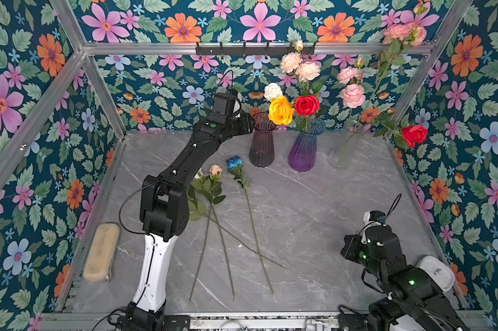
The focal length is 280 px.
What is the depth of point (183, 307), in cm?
79.5
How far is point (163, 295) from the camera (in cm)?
67.3
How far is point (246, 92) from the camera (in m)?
1.101
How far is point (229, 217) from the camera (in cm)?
97.0
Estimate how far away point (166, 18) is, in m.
0.876
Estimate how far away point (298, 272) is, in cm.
85.3
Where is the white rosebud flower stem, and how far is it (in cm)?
(272, 90), 74.5 cm
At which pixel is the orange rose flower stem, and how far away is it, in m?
(281, 111), 0.700 m
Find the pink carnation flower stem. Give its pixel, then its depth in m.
(353, 92), 0.874 m
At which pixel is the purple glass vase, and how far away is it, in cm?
(303, 154), 102.0 cm
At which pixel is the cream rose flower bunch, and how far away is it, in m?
(294, 62), 0.880 m
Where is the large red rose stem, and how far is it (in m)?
(307, 106), 0.694 m
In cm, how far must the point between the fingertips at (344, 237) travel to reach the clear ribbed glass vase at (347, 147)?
35.0
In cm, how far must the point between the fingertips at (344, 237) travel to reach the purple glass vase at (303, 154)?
32.5
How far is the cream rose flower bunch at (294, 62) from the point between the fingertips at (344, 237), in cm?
55.7
